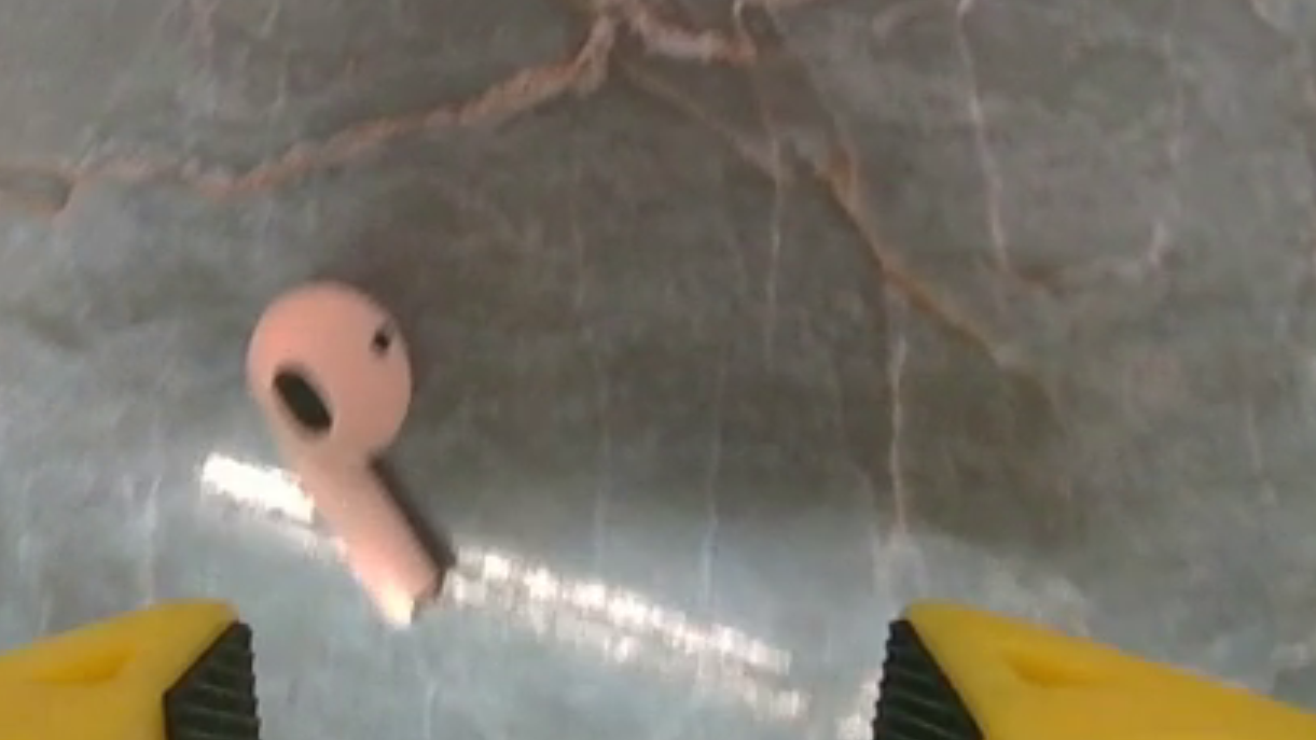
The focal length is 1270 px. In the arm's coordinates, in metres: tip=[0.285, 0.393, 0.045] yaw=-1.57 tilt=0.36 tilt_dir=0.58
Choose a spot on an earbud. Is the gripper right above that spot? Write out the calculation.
Earbud: pixel (331, 376)
Spot straight below the gripper: (619, 526)
Offset right in the image ≈ -0.022 m
Offset up in the image ≈ 0.018 m
Image right, in the arm's axes = (cos(yaw), sin(yaw)) = (cos(-1.57), sin(-1.57)) = (0.001, -1.000)
Image up, in the arm's axes = (-sin(yaw), cos(yaw)) = (1.000, 0.001)
Move = offset right * image right + offset up * image up = -0.022 * (0.001, -1.000) + 0.018 * (1.000, 0.001) = (0.018, 0.022) m
New position = tip + move = (0.285, 0.393) + (0.018, 0.022) = (0.303, 0.415) m
Length of the move = sqrt(0.018^2 + 0.022^2) = 0.028 m
Lined up (within 0.02 m)? 0.028 >= 0.02, so no
